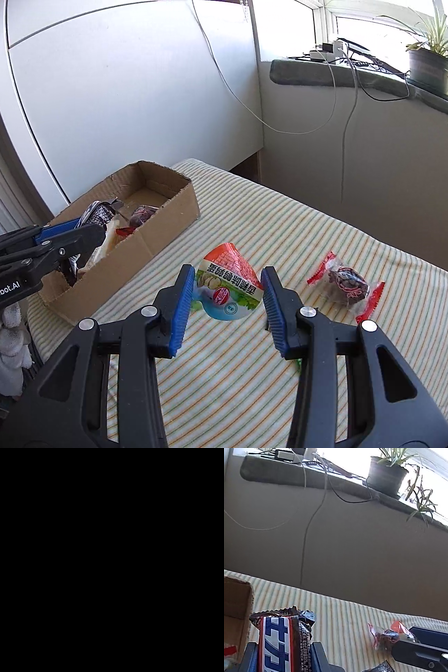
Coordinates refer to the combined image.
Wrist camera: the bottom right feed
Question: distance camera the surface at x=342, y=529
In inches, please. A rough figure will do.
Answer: Around 27 in

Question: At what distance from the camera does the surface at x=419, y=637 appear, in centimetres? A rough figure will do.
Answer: Around 19 cm

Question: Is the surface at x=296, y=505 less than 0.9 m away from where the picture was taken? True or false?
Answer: True

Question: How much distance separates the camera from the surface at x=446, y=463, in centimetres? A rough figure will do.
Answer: Around 140 cm

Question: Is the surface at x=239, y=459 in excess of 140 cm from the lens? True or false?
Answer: False

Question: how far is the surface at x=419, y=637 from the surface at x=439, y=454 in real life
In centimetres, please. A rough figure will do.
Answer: Around 166 cm

